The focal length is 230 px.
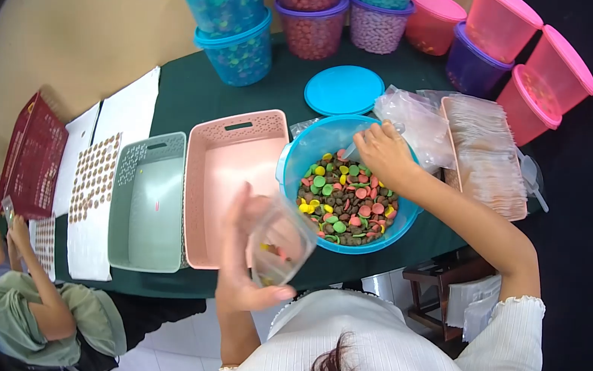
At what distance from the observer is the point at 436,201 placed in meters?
0.241

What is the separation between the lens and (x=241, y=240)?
199mm

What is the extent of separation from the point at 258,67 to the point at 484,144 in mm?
597

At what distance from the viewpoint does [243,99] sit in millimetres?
629

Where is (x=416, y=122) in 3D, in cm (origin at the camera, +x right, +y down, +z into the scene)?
(26.3, -13.8, 44.5)

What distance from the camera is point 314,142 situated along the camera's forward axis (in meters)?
0.533

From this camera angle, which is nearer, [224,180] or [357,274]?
[357,274]

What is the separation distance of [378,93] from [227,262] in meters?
0.497

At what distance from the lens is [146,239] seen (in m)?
0.476

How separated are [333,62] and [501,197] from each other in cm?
69.7

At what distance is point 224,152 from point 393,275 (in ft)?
3.522

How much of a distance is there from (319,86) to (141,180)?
1.792ft

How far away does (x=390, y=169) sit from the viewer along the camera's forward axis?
0.281 m

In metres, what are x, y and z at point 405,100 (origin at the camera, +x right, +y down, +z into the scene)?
(0.250, -0.196, 0.468)

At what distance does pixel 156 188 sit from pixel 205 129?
211 mm

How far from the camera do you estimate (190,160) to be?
473mm

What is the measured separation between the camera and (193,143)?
1.614ft

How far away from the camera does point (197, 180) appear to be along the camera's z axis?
0.503 meters

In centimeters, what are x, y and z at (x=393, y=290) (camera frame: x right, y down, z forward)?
(52.2, 58.0, 108.9)
